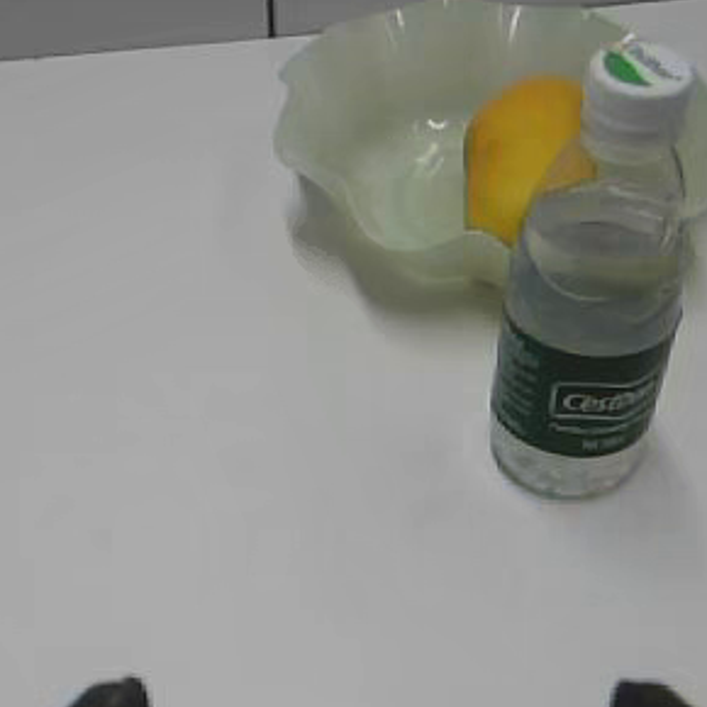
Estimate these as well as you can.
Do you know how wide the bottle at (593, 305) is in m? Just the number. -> 0.056
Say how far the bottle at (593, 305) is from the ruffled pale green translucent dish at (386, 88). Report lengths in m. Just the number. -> 0.269
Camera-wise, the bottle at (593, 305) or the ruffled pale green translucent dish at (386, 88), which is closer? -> bottle
